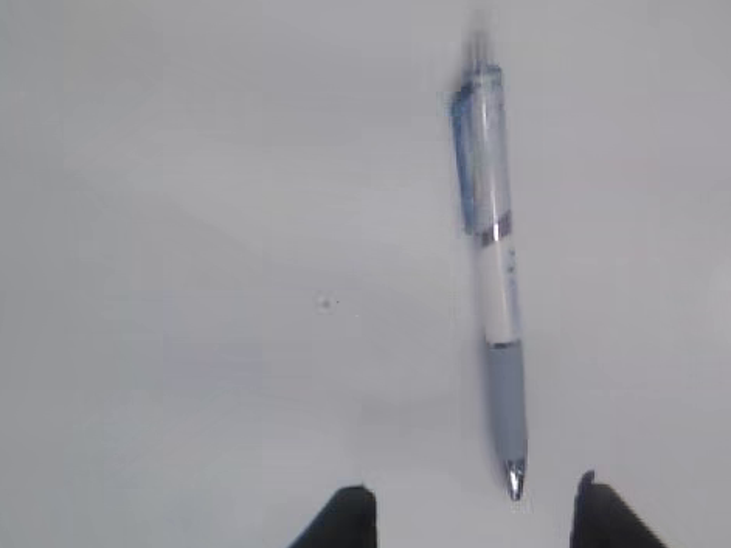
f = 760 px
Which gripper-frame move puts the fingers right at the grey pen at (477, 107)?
right 0.1 cm / up 5.5 cm / forward 13.8 cm

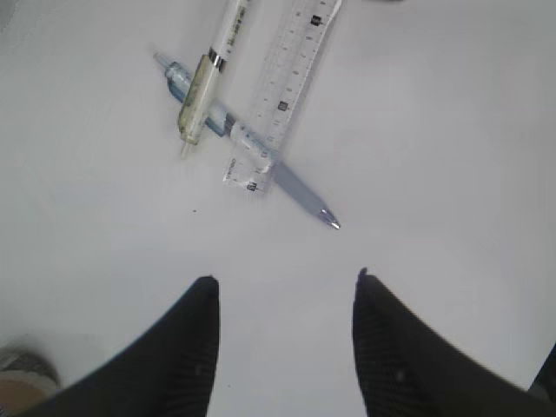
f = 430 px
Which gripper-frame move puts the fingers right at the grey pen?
left 3.6 cm / up 2.2 cm / forward 14.8 cm

